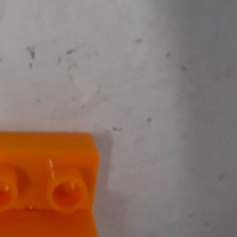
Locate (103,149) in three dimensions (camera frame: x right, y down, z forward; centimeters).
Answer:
(-0.5, 0.8, 8.6)

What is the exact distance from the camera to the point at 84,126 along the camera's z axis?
3.21 inches

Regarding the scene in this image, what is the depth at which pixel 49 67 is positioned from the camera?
0.073 m

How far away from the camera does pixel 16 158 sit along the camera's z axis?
2.76 inches

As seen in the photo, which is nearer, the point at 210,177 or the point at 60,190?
the point at 60,190

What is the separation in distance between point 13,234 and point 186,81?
5.3cm

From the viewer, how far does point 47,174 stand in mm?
73

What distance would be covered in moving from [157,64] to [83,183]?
31 mm

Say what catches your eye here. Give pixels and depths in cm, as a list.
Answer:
- long orange studded brick (32, 193): 7.4 cm

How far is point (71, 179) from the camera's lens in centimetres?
7.2

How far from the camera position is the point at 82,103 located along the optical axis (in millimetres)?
79

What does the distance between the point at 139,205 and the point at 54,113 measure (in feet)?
0.123

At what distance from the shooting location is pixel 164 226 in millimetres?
102

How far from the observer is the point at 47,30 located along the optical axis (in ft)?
0.230

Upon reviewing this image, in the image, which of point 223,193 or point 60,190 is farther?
point 223,193

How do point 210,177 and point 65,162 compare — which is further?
point 210,177

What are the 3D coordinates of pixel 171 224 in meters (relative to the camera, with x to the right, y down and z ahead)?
(0.014, 0.030, 0.102)
